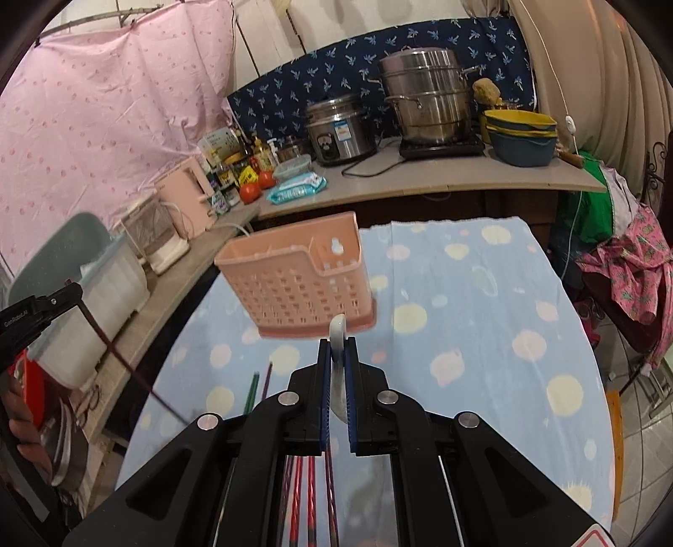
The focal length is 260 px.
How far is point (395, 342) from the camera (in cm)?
32.4
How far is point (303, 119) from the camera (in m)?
1.092
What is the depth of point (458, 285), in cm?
36.0
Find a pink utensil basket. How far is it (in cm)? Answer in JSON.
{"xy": [295, 276], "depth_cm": 30.7}
